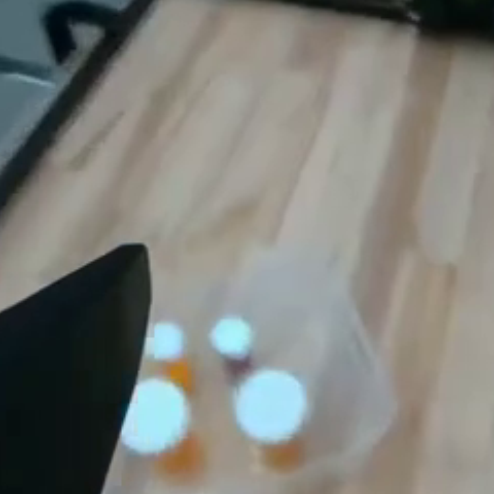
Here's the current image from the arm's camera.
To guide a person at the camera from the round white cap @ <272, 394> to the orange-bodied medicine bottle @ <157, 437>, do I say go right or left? left
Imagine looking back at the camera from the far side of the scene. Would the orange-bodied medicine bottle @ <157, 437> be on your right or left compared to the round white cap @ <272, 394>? right
